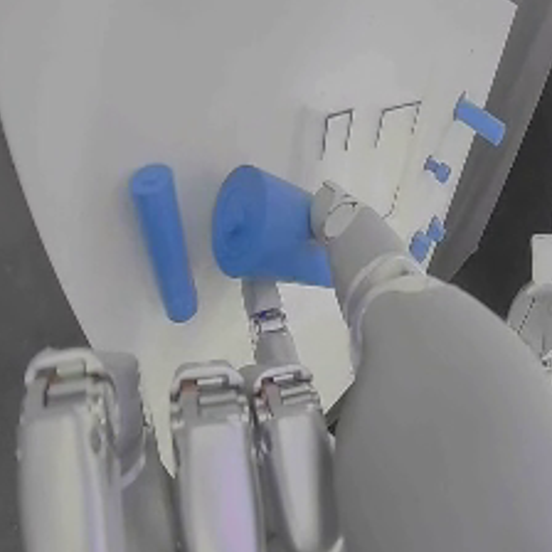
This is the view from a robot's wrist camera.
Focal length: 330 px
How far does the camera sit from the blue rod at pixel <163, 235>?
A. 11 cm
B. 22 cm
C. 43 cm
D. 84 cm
A
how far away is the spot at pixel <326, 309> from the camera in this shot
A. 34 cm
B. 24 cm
B
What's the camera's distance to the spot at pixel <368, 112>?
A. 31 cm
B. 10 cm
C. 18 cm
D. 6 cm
C
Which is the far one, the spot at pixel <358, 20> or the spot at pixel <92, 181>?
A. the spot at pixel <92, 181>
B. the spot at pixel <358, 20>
B
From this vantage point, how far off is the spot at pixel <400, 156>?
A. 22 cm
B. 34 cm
A
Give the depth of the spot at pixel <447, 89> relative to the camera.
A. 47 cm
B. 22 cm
B
